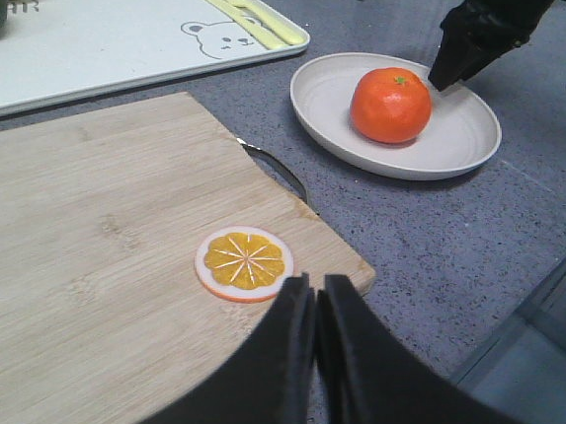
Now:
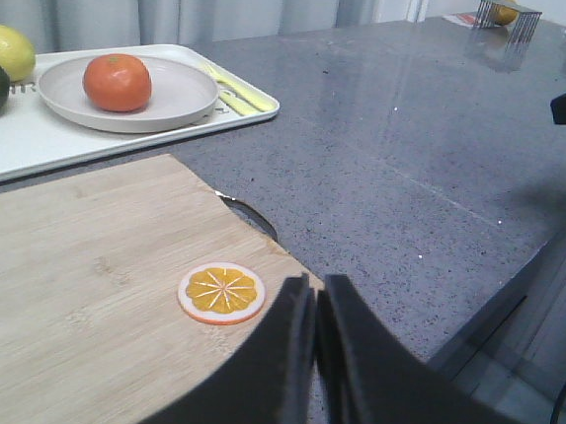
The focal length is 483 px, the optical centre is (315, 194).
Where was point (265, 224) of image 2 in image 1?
[292, 179]
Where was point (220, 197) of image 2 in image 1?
[243, 146]
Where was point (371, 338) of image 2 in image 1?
on the gripper
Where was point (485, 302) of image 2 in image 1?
[539, 282]
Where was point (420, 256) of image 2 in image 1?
[466, 225]
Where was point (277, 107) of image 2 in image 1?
[307, 41]
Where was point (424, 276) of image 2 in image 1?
[471, 249]
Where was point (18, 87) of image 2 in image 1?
[19, 5]
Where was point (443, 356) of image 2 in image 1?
[489, 343]
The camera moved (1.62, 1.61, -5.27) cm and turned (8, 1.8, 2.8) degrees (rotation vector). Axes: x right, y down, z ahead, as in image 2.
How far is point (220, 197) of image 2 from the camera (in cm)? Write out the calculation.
In image 1: (243, 146)
Lens distortion: small
Corrected for the turn = (243, 146) rotated by (-8, -1.8, -2.8) degrees = (227, 217)
Shift in y = 217 − 197 = 20 px
Pixels from centre = 217 − 194 = 23 px
Depth = (focal length × move down − pixels from centre × move ahead) / shift = (483 × 1.61 − 23 × (-5.27)) / 20 = (777.63 − (-121.21)) / 20 = 898.84 / 20 = 44.9 cm
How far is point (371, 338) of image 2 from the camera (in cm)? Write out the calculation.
In image 1: it moves with the camera, so can't triangulate
Depth by eye ≈ 8.8 cm
